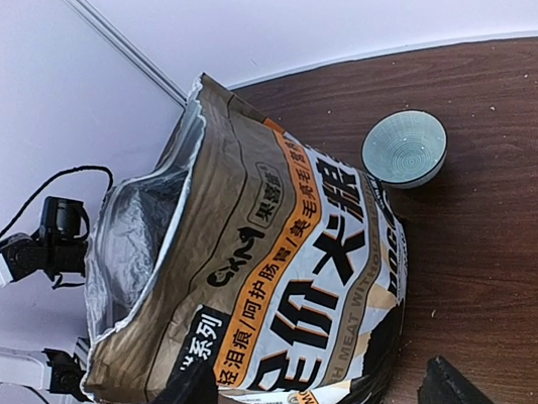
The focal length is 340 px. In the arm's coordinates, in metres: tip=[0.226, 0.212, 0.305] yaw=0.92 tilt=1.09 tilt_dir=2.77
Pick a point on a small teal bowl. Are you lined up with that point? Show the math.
Small teal bowl: at (405, 147)
Where the gripper would land if it went straight down: (449, 383)
Error right in the picture ≈ 0.002 m
Error up in the picture ≈ 0.296 m
Picture right, in the arm's axes = (cos(yaw), sin(yaw)) = (cos(0.92), sin(0.92)) = (0.606, 0.796)
Picture up, in the arm's axes = (-sin(yaw), cos(yaw)) = (-0.796, 0.606)
Move = error right * picture right + error up * picture up = 0.002 * (0.606, 0.796) + 0.296 * (-0.796, 0.606) = (-0.234, 0.181) m
Goal = tip + move = (0.226, 0.212) + (-0.234, 0.181) = (-0.008, 0.393) m
Distance to move = sqrt((-0.234)^2 + 0.181^2) = 0.296 m
Lined up (within 0.02 m)? 0.296 >= 0.02, so no
